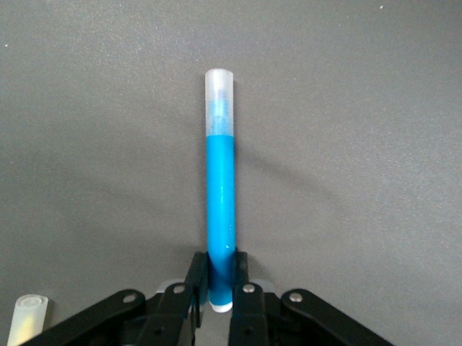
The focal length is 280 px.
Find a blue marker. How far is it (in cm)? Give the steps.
Position in the image: (220, 187)
Opposite edges: (219, 69), (222, 312)
Size in pixels = sqrt((222 - 219)^2 + (312 - 69)^2) = 243 px
Physical size: about 13.3 cm
Distance = focal length * physical size / size in pixels = 280 * 13.3 / 243 = 15.3 cm
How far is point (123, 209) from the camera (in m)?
0.163
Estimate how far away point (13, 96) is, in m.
0.161
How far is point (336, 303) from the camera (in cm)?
16.4
